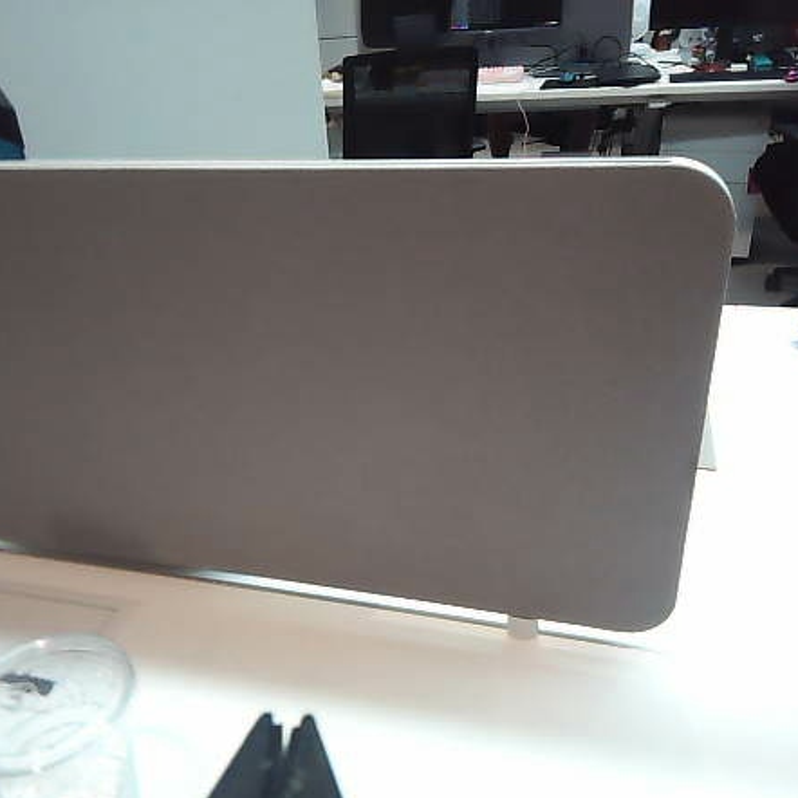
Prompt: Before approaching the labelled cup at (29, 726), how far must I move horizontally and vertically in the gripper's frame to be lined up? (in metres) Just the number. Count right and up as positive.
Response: -0.165, -0.261

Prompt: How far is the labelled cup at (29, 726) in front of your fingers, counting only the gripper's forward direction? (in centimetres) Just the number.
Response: 21.0

